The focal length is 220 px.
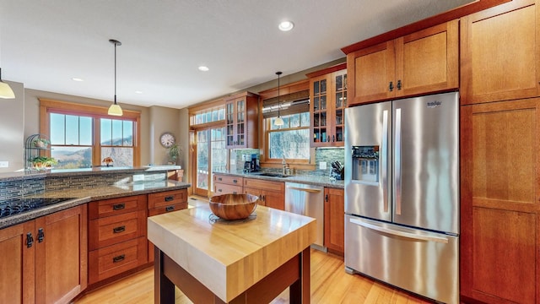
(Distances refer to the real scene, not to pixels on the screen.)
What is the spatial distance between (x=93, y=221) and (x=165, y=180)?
111cm

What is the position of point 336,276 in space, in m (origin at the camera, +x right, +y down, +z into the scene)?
(0.69, 1.30, 2.25)

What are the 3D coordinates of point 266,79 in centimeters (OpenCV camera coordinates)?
(-7, -137, 409)

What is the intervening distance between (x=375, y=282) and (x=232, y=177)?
2.57 meters

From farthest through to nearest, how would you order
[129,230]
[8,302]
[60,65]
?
[60,65] → [129,230] → [8,302]

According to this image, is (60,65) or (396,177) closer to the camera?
(396,177)

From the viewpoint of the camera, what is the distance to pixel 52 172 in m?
2.14

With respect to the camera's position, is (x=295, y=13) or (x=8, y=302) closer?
(x=8, y=302)

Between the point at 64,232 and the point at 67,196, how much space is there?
39 cm

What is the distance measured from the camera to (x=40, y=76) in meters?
3.84

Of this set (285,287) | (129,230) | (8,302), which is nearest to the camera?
(285,287)

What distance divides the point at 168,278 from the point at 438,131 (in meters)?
2.23

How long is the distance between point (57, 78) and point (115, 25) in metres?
2.77

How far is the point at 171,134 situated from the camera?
661cm

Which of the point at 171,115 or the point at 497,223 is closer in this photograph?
the point at 497,223

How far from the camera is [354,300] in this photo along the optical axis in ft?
6.24

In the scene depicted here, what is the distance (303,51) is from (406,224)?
2.37m

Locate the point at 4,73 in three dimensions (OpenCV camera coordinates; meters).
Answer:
(-4.58, -1.35, 3.72)

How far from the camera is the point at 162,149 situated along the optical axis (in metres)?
6.40

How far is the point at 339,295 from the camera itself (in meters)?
1.96

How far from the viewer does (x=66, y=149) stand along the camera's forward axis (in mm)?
5203

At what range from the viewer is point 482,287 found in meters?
1.71

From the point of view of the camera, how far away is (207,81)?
13.6 ft
